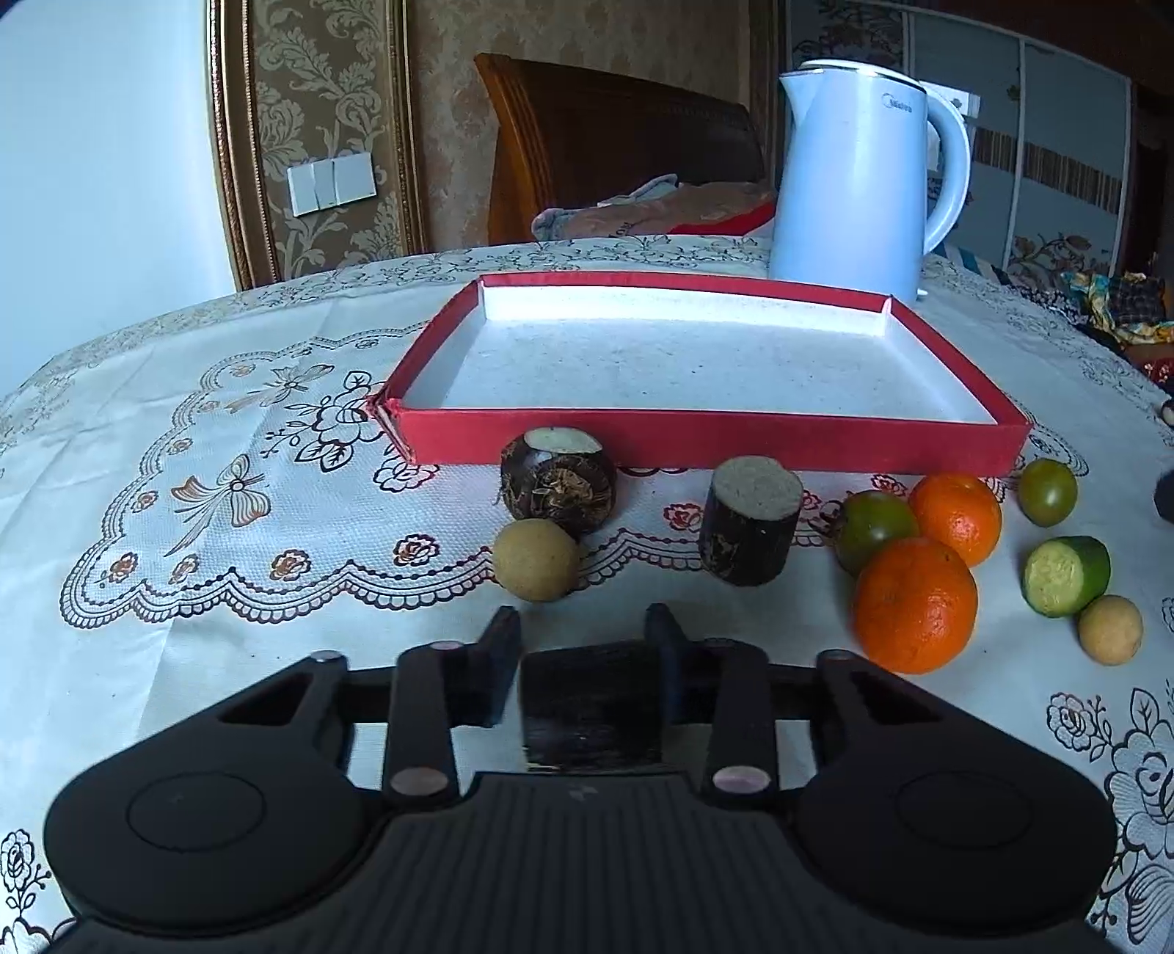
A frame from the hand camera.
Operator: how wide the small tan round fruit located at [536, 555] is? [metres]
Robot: 0.027m
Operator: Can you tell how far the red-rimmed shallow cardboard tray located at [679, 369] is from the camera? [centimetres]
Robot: 31.7cm
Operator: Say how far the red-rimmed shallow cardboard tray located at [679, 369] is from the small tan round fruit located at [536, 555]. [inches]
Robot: 7.3in
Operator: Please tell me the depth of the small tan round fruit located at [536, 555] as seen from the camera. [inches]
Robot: 6.8in
